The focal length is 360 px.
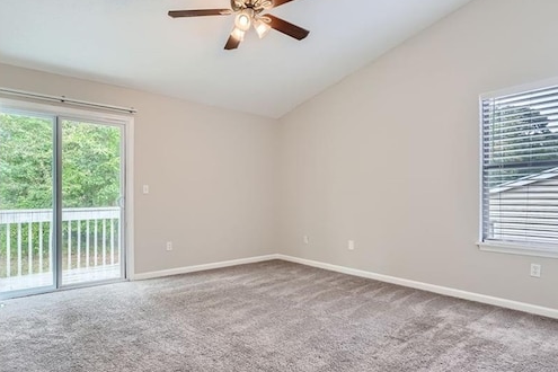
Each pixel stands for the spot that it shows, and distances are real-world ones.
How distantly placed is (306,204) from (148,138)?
8.46 ft

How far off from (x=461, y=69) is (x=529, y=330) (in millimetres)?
2650

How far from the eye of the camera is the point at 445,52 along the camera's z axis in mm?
4185

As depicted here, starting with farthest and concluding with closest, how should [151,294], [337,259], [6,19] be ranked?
[337,259] > [151,294] > [6,19]

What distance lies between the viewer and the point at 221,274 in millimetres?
4828

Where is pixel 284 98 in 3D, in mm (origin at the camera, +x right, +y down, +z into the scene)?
(69, -1330, 5512)

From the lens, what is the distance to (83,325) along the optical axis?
291 cm

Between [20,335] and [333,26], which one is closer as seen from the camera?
[20,335]

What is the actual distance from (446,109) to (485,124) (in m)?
0.42

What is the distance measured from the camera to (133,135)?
4456 mm

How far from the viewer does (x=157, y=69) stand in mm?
4129

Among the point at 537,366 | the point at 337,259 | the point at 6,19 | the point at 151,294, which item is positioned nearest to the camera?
the point at 537,366

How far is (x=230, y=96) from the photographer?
16.9ft

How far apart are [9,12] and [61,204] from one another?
1980 millimetres

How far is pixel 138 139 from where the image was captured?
177 inches

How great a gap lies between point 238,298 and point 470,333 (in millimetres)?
2144

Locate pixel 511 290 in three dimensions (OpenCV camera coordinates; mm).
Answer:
(2278, 1036, 3671)

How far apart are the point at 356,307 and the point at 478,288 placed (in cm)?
135

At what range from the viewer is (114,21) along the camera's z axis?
3.24 m

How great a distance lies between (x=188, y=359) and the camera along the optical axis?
2358 mm

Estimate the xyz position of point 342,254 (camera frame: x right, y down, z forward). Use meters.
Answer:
(0.88, 0.98, 5.12)

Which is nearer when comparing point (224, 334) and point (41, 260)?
point (224, 334)

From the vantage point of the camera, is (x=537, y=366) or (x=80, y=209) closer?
(x=537, y=366)
